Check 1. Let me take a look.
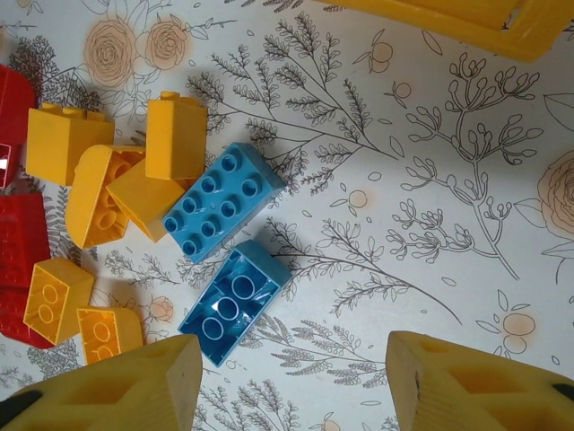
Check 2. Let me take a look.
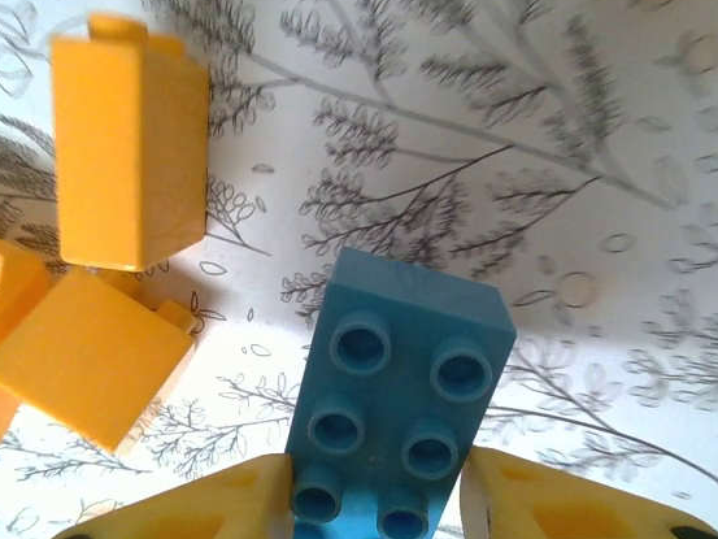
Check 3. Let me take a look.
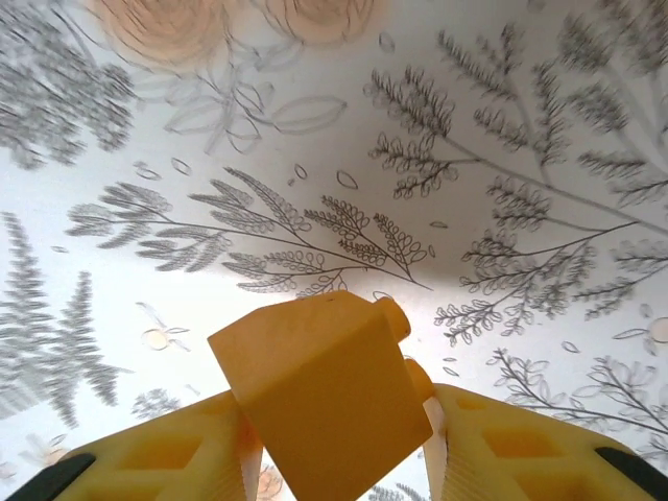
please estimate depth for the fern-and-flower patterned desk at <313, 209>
11.8 centimeters
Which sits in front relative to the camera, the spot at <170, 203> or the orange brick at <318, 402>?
the orange brick at <318, 402>
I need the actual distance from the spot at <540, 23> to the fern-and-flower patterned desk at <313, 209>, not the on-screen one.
7.5 centimeters
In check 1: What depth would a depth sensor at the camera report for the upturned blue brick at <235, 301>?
18.2 centimeters
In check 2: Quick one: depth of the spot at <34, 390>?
10.1 centimeters
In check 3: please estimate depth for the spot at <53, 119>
11.5 centimeters
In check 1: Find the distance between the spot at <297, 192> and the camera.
18.6 centimeters
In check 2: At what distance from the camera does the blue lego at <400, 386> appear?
8.3 centimeters
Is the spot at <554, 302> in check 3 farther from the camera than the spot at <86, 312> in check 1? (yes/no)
no
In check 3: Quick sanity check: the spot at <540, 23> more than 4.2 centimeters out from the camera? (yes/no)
yes
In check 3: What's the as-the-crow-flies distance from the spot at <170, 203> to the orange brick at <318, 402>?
7.9 centimeters
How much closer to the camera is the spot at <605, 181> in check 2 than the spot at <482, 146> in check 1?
4.4 centimeters
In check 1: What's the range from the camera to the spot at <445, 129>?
15.9 centimeters
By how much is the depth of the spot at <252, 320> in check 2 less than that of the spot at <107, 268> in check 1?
11.0 centimeters
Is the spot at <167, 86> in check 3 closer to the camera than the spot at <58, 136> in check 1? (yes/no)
yes
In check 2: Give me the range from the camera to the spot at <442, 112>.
11.0 centimeters
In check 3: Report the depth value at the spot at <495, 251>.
11.9 centimeters
